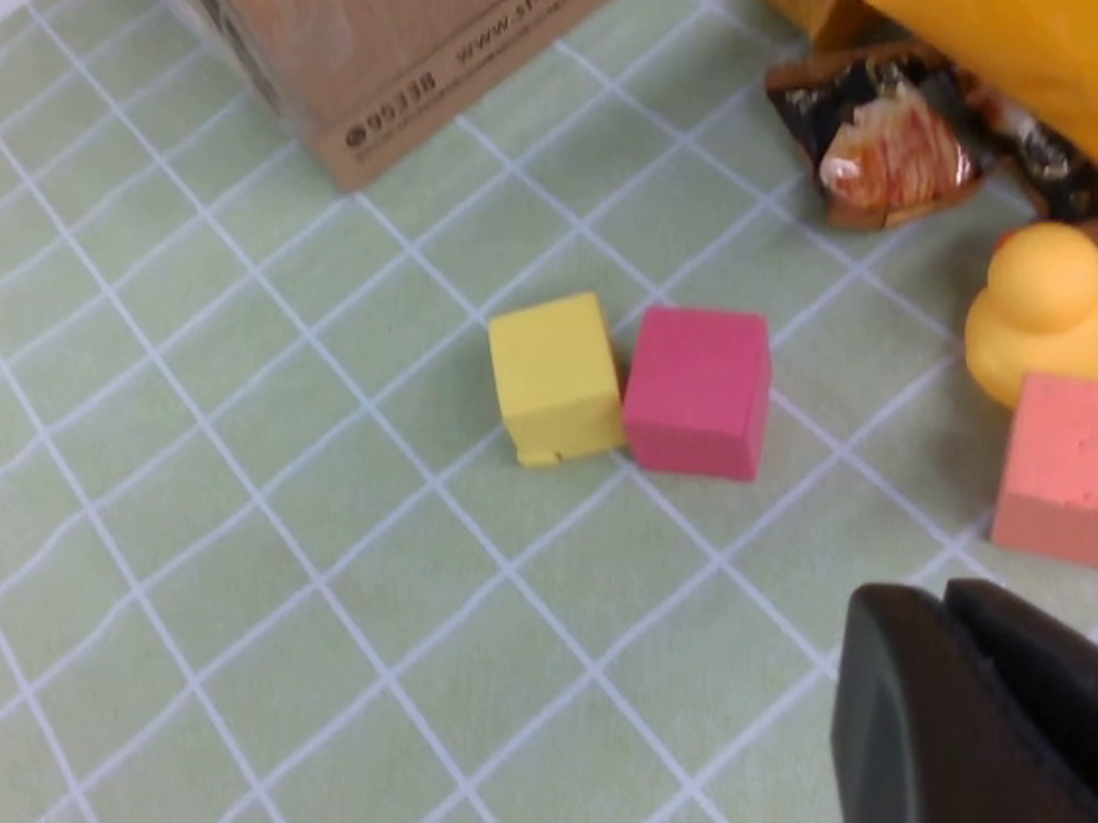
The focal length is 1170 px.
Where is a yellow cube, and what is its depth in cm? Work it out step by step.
Location: (558, 386)
Endpoints: (538, 306), (576, 456)
Size in pixels = sqrt((576 - 538)^2 + (456 - 306)^2) = 155 px
Real size: about 4.9 cm
Depth = focal length * real size / size in pixels = 1170 * 4.9 / 155 = 37.0 cm
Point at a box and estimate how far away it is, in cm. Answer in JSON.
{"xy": [372, 10], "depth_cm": 38.3}
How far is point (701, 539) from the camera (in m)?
0.34
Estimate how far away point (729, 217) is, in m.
0.39
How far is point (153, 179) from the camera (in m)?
0.48
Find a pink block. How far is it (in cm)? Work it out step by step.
Location: (700, 376)
Endpoints: (687, 474), (708, 310)
Size in pixels = sqrt((708 - 687)^2 + (474 - 310)^2) = 165 px
Real size: about 5.0 cm
Depth = focal length * real size / size in pixels = 1170 * 5.0 / 165 = 35.5 cm
